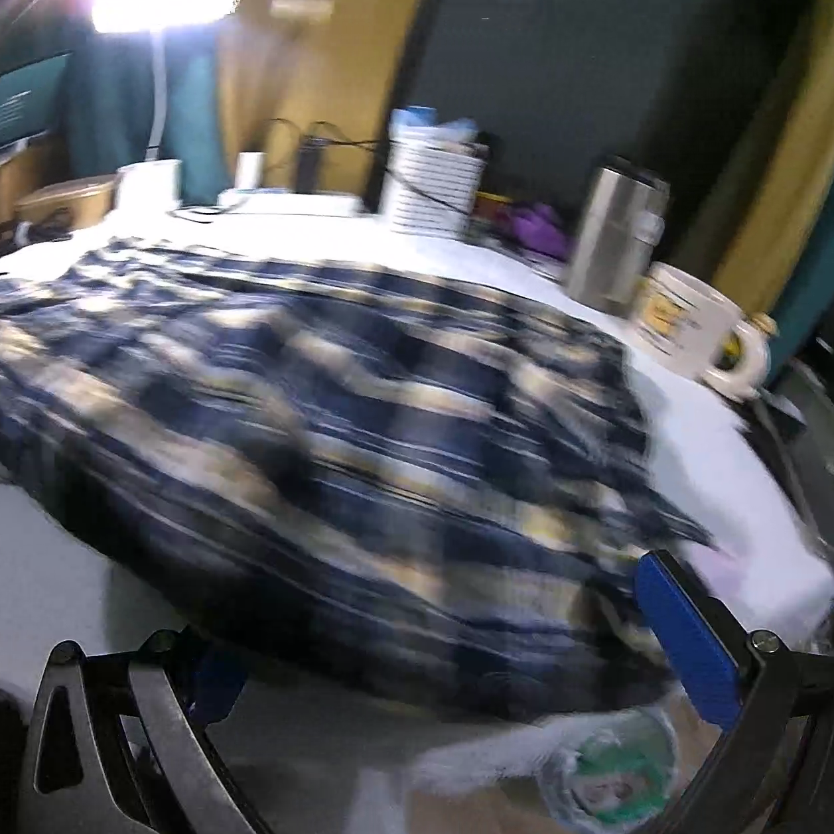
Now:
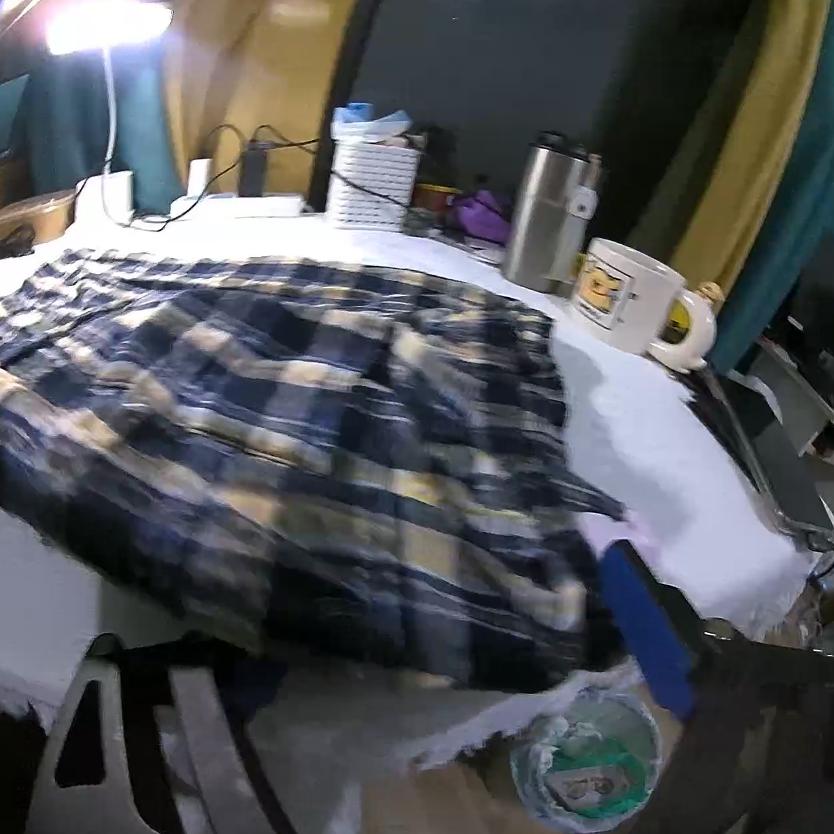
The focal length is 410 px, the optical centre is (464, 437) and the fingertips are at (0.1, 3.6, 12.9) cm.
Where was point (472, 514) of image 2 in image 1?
[602, 555]
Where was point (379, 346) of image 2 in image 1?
[496, 373]
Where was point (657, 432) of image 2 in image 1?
[720, 462]
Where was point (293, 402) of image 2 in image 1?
[420, 428]
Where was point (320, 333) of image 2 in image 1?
[430, 354]
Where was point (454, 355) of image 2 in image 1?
[575, 393]
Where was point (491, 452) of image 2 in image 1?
[614, 488]
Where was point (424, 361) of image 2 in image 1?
[552, 398]
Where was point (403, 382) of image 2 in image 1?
[534, 417]
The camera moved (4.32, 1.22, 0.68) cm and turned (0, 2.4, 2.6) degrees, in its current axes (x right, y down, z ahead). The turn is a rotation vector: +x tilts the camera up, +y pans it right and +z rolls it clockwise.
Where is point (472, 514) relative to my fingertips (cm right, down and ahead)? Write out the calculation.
Match in image 1: (602, 555)
Lens distortion: too large to triangulate
Depth by eye ≈ 12.0 cm
Right of the camera = (x − centre x) × depth ÷ focal length = (472 − 464) × 12.0 ÷ 410 = 0.2 cm
Down from the camera = (y − centre y) × depth ÷ focal length = (514 − 437) × 12.0 ÷ 410 = 2.3 cm
Offset = (right, down, depth) − fingertips = (0.2, 2.3, 12.0) − (0.1, 3.6, 12.9) = (0.1, -1.3, -0.9) cm
Between the fingers? maybe
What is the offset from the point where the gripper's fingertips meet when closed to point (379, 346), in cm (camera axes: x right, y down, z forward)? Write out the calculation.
Match in image 1: (496, 373)
Lens distortion: small
With the camera's turn undone = (496, 373) rotated by (0, -2.4, -2.6) degrees = (476, 372)
Shift in x = 476 − 379 = 97 px
Pixels from centre = 476 − 464 = 12 px
Depth = (focal length × move right − pixels from centre × move ahead) ÷ shift = (410 × 4.32 − 12 × 0.68) ÷ 97 = (1771.2 − 8.16) ÷ 97 = 1763.04 ÷ 97 = 18.2 cm
Right of the camera ≈ -3.9 cm
Down from the camera ≈ -4.2 cm
Offset = (right, down, depth) − fingertips = (-3.9, -4.2, 18.2) − (0.1, 3.6, 12.9) = (-4.0, -7.8, 5.3) cm
Between the fingers? no
